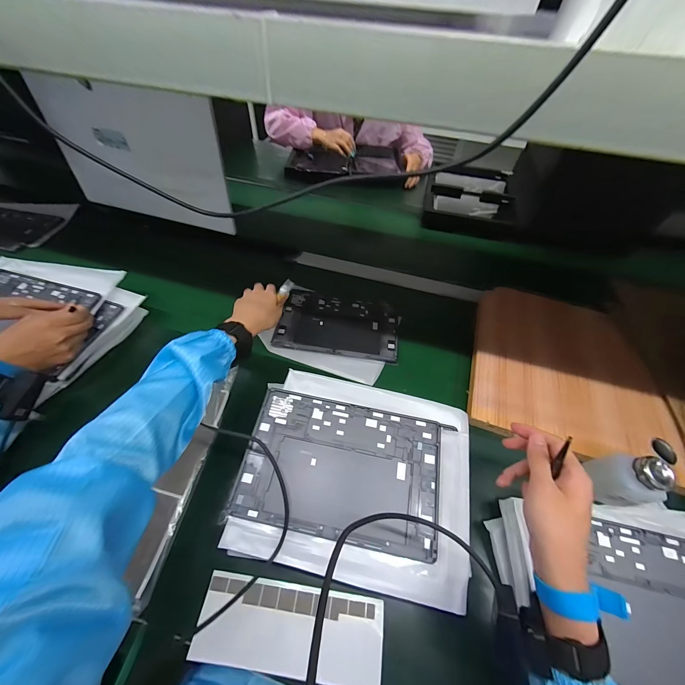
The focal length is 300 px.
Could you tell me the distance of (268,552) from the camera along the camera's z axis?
13.47 inches

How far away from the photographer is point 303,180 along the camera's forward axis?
1.07 meters

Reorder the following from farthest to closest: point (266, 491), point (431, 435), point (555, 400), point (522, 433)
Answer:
point (555, 400) > point (431, 435) > point (266, 491) > point (522, 433)

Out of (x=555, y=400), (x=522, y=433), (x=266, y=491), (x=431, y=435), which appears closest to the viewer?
(x=522, y=433)

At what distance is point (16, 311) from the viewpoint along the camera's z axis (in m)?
0.58

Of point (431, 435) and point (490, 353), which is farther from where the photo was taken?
point (490, 353)

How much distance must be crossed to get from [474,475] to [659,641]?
234 millimetres

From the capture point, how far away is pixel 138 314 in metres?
0.61

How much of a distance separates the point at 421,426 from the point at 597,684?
0.26 meters

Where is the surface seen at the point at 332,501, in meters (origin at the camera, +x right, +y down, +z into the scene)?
(-0.013, 0.201, 0.374)

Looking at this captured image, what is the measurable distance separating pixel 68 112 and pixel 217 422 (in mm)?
676

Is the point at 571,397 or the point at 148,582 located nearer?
the point at 148,582

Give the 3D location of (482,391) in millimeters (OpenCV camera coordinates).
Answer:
(248, 87, 525)

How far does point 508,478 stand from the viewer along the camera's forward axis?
0.33 meters

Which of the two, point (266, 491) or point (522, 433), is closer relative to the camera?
point (522, 433)

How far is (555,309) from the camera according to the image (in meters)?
0.67

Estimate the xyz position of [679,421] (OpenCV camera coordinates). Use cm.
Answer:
(56.0, 13.2, 49.4)

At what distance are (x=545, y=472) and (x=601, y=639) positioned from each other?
0.435ft

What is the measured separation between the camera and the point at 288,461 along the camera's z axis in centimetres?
39.4

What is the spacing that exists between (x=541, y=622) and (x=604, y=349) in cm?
52.6

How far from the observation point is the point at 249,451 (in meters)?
0.40

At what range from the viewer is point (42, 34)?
0.34m

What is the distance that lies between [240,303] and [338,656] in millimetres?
487
